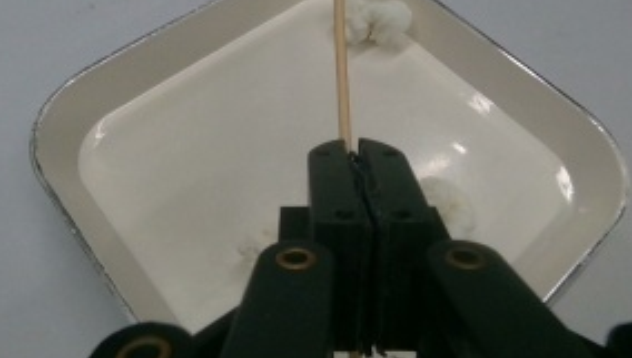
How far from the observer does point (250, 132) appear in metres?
0.172

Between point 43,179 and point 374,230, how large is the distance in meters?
0.107

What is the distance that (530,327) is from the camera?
5.9 cm

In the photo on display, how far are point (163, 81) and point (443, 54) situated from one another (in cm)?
10.9

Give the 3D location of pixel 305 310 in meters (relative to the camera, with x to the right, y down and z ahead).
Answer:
(-0.001, 0.017, 0.063)

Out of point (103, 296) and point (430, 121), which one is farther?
point (430, 121)

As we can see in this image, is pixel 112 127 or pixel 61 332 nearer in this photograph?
pixel 61 332

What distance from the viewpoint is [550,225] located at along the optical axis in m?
0.161

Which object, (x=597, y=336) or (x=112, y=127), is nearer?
(x=597, y=336)

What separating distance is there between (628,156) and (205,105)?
6.15 inches

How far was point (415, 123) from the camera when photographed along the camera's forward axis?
177mm

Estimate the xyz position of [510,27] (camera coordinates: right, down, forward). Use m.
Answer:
(0.084, -0.065, 0.207)

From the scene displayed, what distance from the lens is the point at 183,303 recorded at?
14.3 cm

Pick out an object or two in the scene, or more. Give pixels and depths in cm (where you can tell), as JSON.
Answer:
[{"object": "white square tray", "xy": [107, 87], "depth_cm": 16.7}, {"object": "thin wooden skewer", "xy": [341, 43]}]

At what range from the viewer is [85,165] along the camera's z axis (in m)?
0.162

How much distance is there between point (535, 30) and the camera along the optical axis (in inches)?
8.14

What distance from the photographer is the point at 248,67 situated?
0.608 ft

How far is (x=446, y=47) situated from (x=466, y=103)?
24 mm
